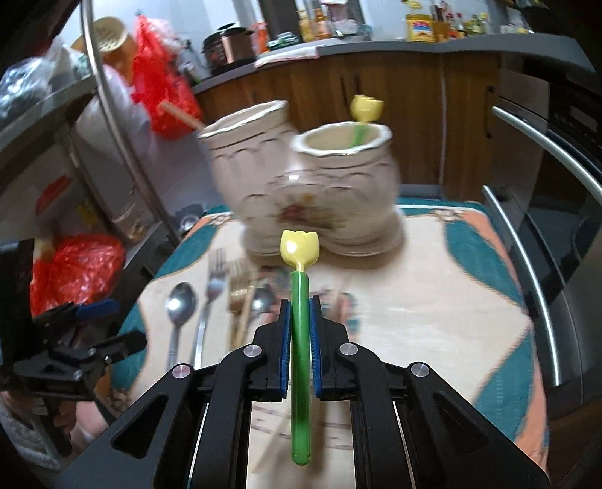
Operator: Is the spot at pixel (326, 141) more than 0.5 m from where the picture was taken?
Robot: nope
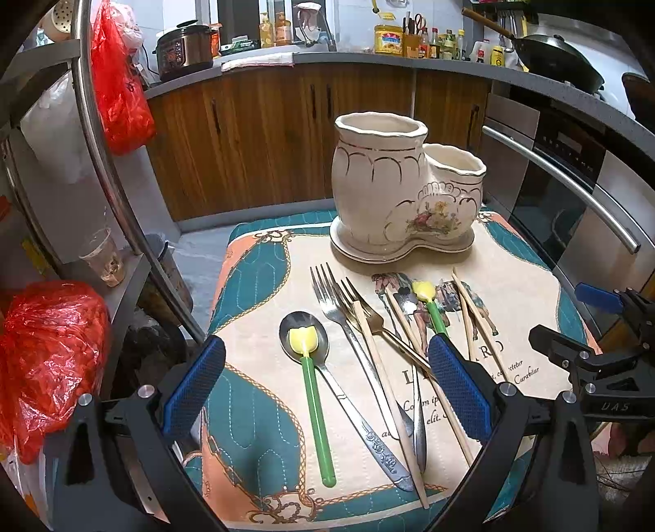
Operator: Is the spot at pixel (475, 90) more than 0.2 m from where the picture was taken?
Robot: yep
